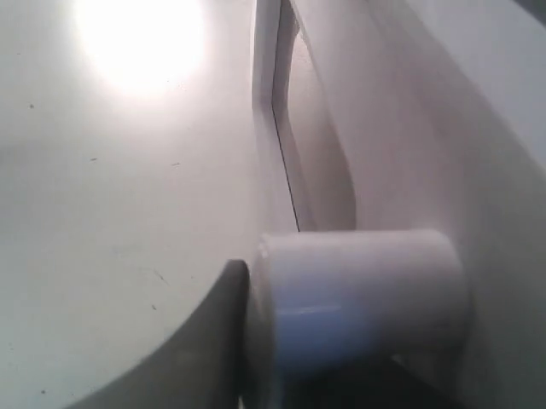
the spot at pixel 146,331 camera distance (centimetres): 29
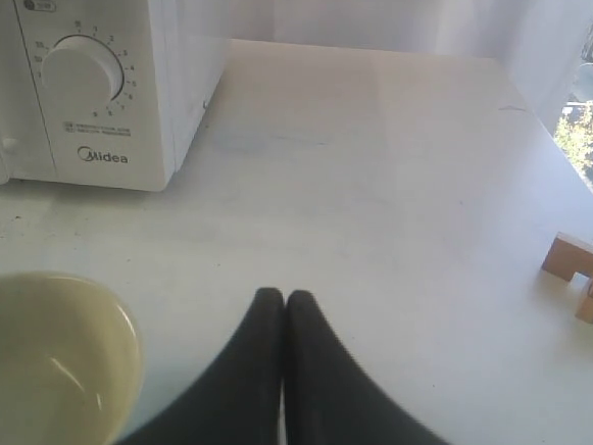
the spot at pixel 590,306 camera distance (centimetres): 33
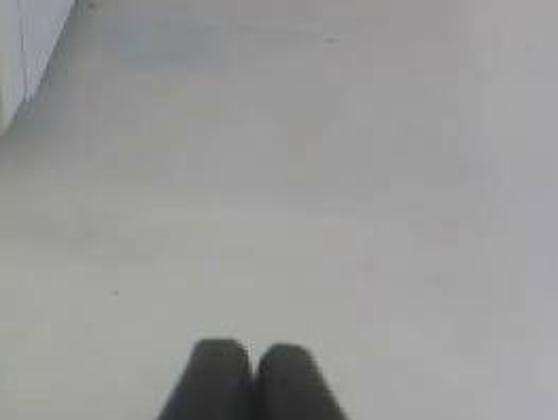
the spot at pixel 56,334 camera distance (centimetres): 33
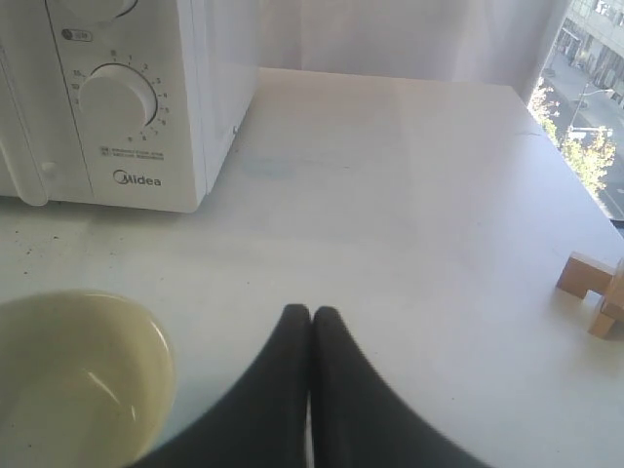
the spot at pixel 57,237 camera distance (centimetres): 38
